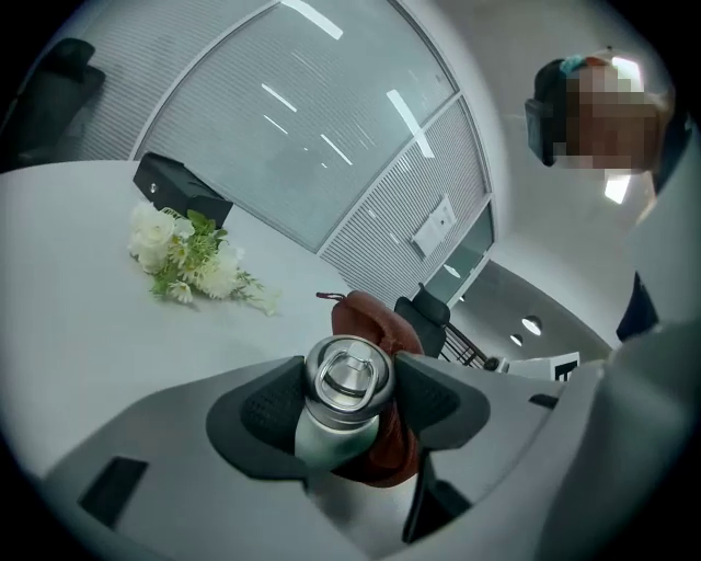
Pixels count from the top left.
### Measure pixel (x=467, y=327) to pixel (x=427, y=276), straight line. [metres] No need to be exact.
2.2 meters

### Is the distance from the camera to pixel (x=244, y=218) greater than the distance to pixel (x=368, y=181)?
Nope

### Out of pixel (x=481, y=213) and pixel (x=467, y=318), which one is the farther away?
Pixel (x=467, y=318)

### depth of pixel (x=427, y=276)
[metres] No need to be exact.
1.5 meters

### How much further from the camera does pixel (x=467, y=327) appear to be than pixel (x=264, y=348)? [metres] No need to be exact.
2.6 meters

